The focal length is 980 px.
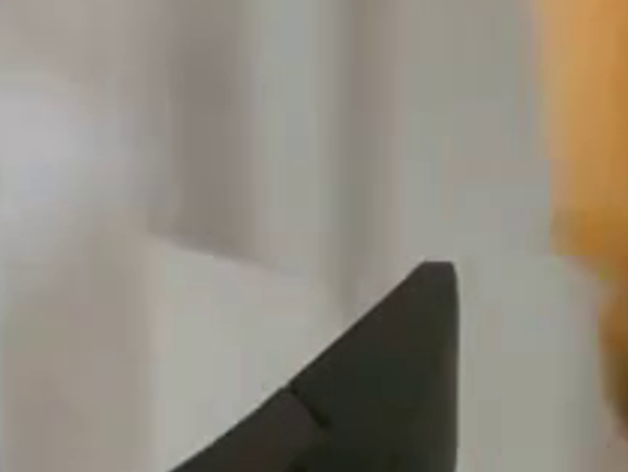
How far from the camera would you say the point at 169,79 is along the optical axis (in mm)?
157

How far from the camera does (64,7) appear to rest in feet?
0.55

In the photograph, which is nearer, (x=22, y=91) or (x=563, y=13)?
(x=563, y=13)

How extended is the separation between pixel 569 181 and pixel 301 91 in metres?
0.04

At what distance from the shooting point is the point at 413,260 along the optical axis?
0.455 feet

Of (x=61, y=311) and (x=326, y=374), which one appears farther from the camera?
(x=61, y=311)

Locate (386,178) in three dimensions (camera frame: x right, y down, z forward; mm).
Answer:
(10, -8, 137)

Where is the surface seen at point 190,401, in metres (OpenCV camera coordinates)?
(-0.021, 0.028, 0.180)

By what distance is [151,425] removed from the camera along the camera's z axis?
0.620 ft

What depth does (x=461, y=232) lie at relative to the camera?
0.434ft

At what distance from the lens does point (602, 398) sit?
0.415 feet

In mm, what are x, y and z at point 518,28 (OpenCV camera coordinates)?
(25, -26, 117)

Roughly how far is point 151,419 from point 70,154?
1.98 inches

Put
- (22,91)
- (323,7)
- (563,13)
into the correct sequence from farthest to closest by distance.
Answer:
(22,91) → (323,7) → (563,13)

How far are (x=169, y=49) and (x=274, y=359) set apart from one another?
2.05 inches

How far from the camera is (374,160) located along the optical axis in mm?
137

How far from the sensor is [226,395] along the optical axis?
0.568 ft

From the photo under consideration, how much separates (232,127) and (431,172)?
36 millimetres

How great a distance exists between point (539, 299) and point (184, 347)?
71mm

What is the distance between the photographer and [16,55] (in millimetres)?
179

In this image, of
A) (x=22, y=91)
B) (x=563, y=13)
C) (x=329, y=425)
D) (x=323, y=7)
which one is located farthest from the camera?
(x=22, y=91)

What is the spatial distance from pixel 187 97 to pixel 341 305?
40 millimetres
